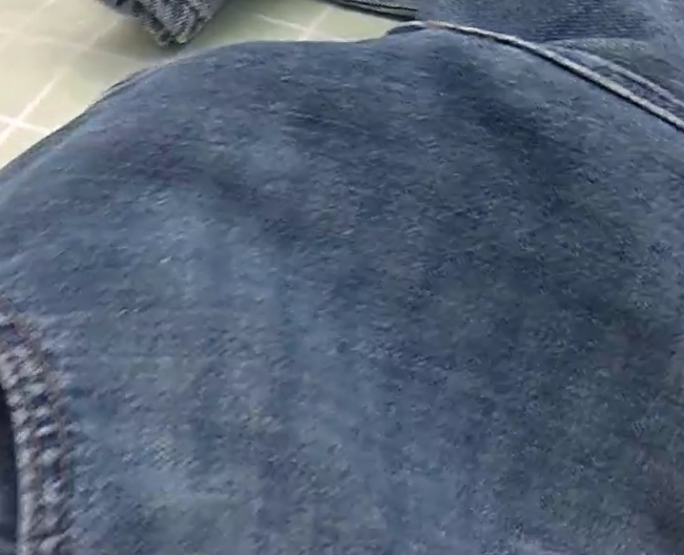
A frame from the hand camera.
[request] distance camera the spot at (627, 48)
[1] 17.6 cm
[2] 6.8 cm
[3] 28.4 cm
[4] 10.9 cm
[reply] [1] 17.6 cm
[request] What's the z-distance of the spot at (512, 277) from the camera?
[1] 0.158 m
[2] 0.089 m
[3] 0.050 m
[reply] [1] 0.158 m
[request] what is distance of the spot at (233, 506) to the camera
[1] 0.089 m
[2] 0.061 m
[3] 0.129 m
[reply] [3] 0.129 m
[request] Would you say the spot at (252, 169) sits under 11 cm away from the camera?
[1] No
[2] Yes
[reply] [1] No
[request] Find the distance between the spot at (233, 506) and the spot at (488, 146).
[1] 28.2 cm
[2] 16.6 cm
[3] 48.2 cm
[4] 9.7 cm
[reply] [4] 9.7 cm
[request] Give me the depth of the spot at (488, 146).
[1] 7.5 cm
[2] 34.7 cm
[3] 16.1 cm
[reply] [3] 16.1 cm
